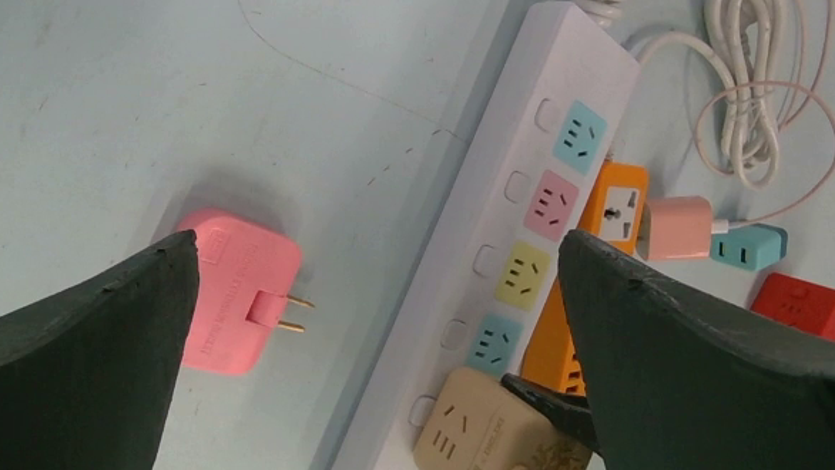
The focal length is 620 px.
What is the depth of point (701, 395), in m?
0.080
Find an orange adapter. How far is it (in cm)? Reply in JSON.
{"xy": [616, 208], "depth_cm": 37.4}
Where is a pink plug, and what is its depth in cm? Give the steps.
Pixel: (234, 291)
Endpoints: (199, 369), (247, 221)
Apparent size = sqrt((247 - 199)^2 + (369 - 221)^2) = 156 px
Actual size ≈ 6.6 cm
Depth = focal length * actual size / apparent size = 620 * 6.6 / 156 = 26.2 cm
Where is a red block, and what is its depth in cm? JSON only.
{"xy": [804, 305], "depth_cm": 54.0}
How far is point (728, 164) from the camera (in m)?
0.501
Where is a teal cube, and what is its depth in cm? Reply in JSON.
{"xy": [751, 245], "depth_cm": 47.7}
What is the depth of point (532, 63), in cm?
31.7
